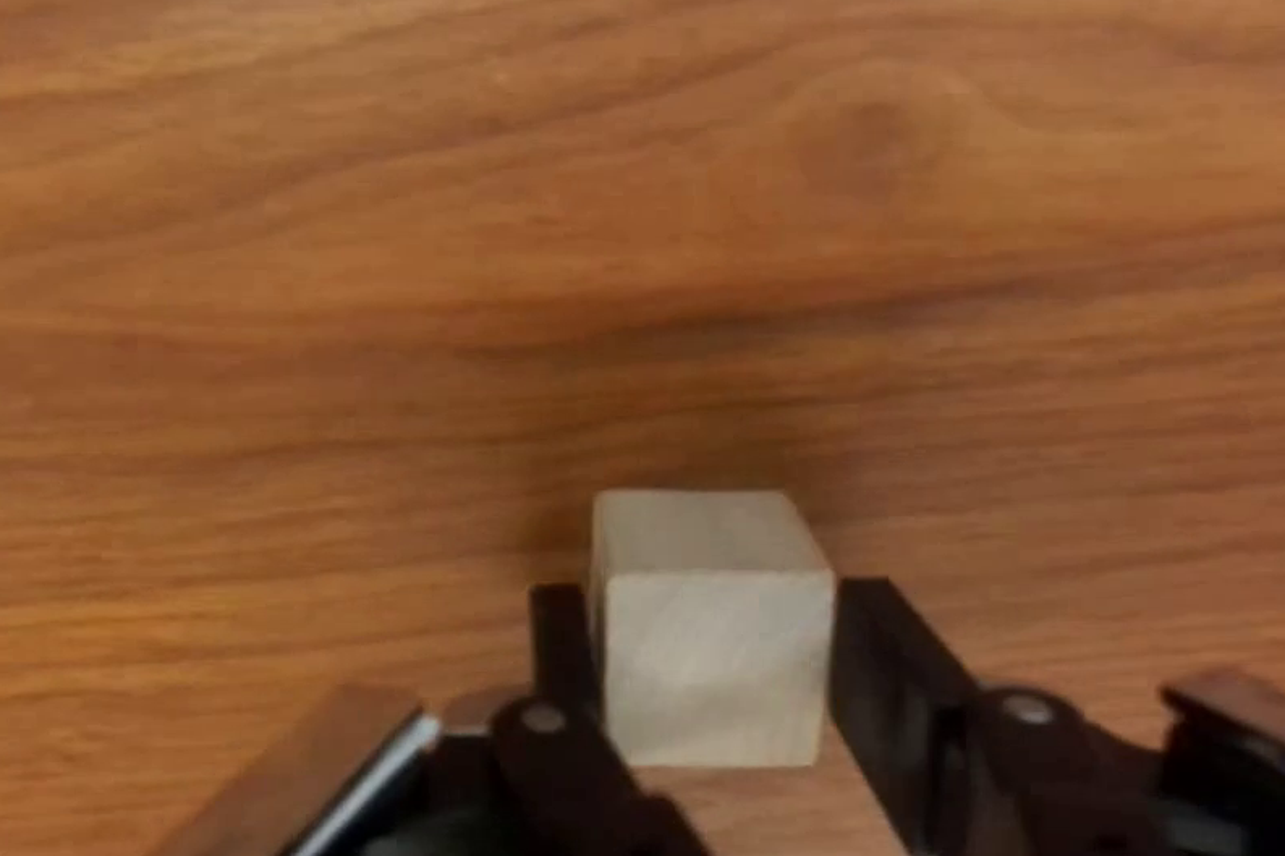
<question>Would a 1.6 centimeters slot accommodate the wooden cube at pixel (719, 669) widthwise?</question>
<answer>No.</answer>
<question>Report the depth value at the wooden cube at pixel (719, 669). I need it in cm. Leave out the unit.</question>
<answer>14.8</answer>
